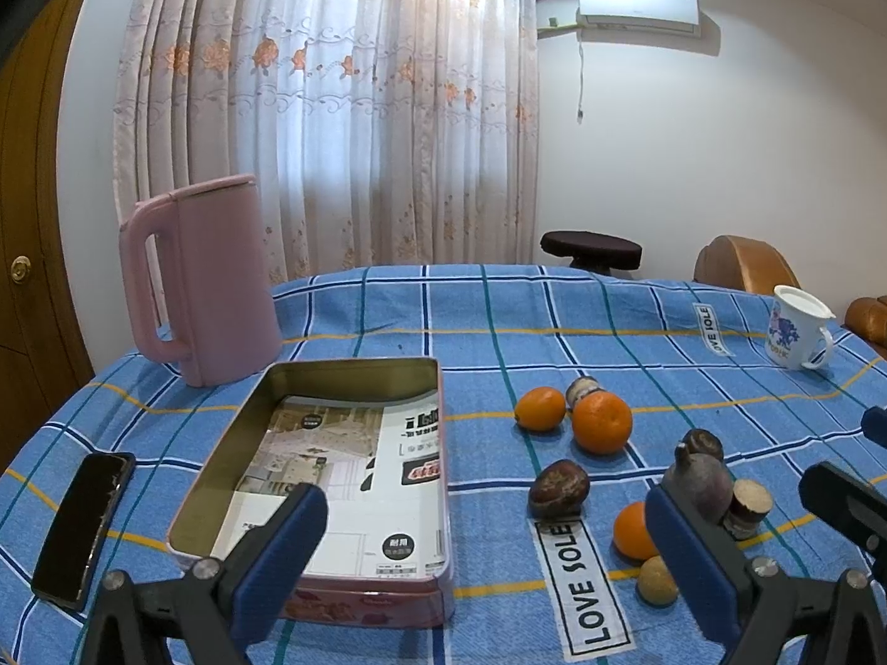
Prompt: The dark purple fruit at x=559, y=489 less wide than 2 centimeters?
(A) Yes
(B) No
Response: (B)

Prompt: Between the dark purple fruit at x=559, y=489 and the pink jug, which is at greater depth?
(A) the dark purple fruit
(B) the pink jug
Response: (B)

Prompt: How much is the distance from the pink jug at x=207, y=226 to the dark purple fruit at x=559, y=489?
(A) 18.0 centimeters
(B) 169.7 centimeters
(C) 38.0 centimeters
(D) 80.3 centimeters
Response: (C)

